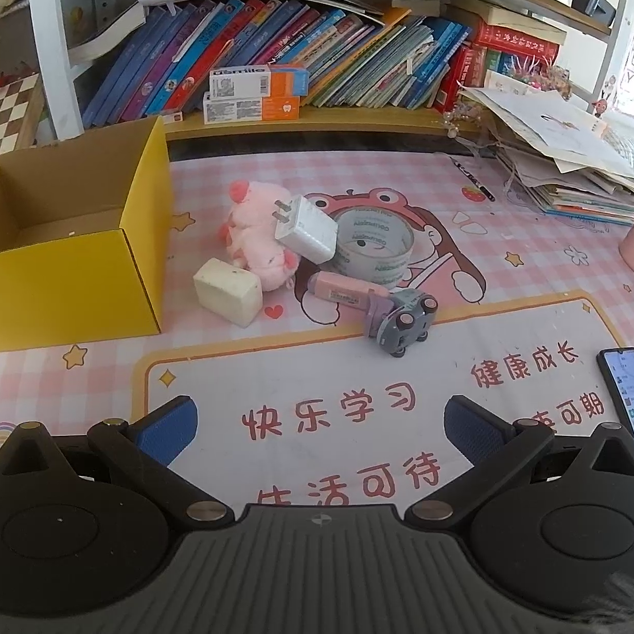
If the image were spun a whole turn in its own plane, would the white sponge block seen at (229, 292) lie to the right or left of the purple toy car seen at (401, 320)?
[A] left
[B] right
[A] left
Suppose a robot drags the open yellow cardboard box seen at (49, 295) a little to the left. Relative to the image, is that toward the centre or away from the centre?
[A] toward the centre
[B] away from the centre
[B] away from the centre
If the column index for the purple toy car seen at (401, 320) were accidentally copied from the pink plush pig seen at (254, 238), would it be too small or too large, with columns numbered left to right?
[A] too large
[B] too small
[B] too small
